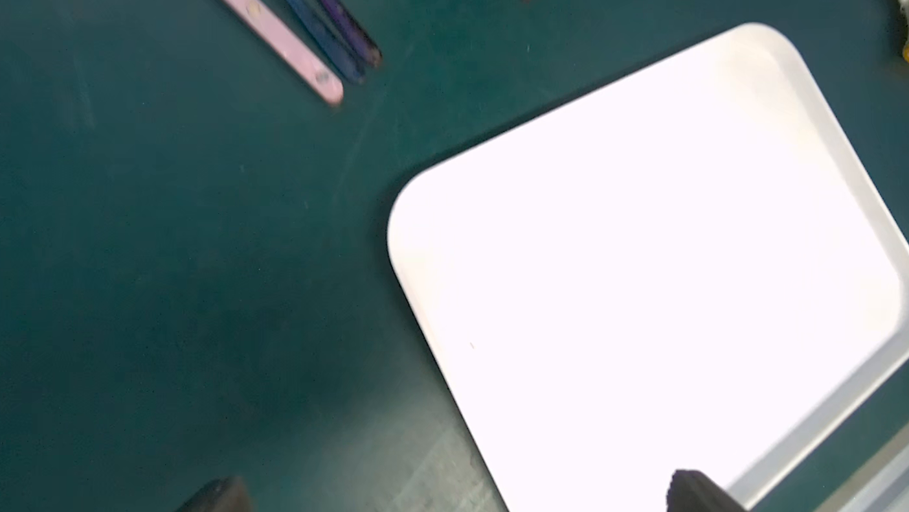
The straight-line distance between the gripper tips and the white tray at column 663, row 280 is 19.7 cm.
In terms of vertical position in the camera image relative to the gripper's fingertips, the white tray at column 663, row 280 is further up.
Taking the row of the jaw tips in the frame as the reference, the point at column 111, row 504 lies below it.
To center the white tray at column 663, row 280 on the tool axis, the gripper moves 11.8 cm to the right and 5.1 cm down.
